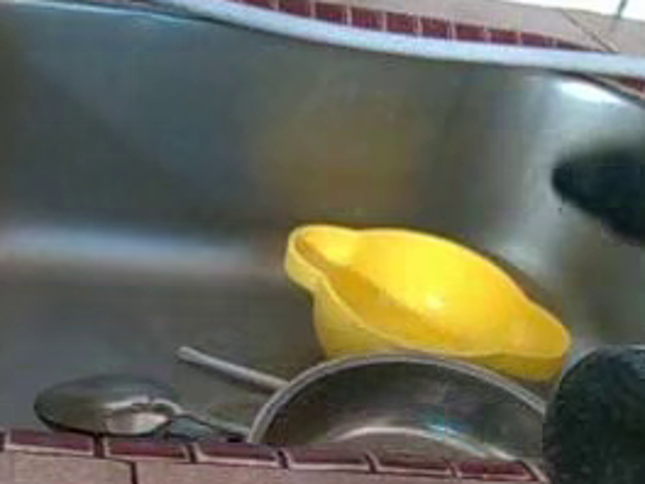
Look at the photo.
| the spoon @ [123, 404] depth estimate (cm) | 44 |
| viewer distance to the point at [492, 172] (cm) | 55 |
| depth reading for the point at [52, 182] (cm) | 49 |
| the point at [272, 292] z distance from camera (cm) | 54 |
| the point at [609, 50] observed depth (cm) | 56 |
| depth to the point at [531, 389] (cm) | 48 |
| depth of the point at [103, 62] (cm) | 47 |
